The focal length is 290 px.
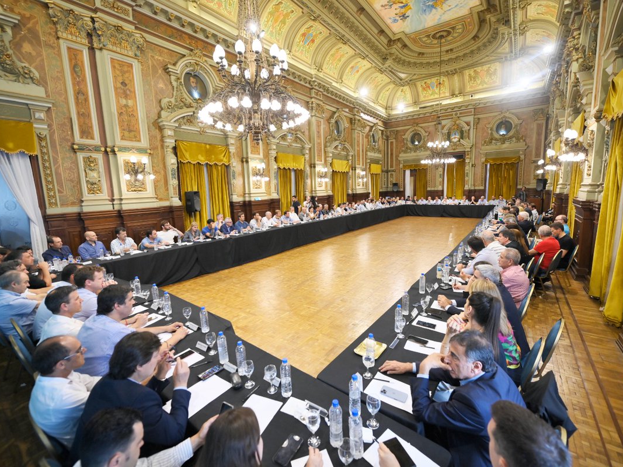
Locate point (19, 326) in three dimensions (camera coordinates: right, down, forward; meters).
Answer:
(-2.68, 0.85, 2.74)

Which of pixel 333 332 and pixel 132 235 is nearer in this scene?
pixel 333 332

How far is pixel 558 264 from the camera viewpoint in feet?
15.4

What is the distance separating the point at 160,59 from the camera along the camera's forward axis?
7.72 metres

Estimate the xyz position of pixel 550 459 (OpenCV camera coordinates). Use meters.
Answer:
(0.70, 0.66, 0.81)

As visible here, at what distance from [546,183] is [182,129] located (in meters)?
15.5

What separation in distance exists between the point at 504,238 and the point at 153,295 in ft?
15.4

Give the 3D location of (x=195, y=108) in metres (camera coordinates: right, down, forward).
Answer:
(-3.33, -3.62, 8.43)

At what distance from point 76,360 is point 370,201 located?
13663 mm

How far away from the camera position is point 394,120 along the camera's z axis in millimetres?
17989

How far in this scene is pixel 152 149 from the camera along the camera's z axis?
25.4 ft

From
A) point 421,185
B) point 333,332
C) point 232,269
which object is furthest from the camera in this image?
point 421,185

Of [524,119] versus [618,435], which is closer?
[618,435]

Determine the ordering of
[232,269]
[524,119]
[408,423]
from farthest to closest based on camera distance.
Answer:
[524,119], [232,269], [408,423]

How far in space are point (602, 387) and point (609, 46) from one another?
14.3ft

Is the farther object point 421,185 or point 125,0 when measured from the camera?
point 421,185

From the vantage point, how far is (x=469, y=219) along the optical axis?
541 inches

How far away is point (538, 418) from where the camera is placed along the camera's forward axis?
2.95ft

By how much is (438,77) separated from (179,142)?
14.2 meters

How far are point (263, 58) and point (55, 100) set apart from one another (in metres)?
4.70

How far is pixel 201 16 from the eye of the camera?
813 cm

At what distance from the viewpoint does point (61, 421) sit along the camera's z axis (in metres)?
1.54

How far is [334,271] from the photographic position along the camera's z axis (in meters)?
6.21
